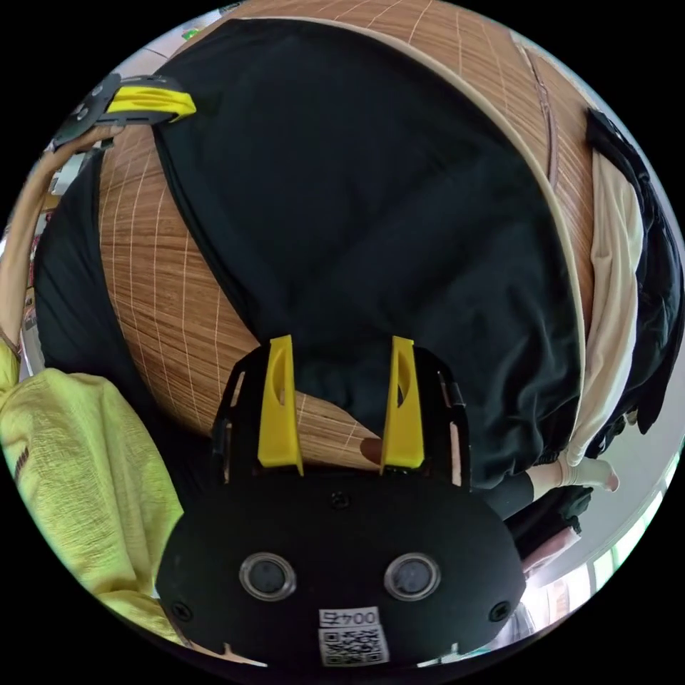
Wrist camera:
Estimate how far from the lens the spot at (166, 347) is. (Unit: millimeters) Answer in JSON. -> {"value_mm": 229}
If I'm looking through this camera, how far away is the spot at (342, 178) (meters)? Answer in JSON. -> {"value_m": 0.134}
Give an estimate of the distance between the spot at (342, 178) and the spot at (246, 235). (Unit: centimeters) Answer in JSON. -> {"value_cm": 10.2}
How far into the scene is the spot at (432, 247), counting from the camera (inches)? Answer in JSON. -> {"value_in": 6.0}
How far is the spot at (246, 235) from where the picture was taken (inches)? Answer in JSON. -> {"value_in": 6.2}
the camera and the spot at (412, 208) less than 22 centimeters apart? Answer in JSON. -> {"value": true}
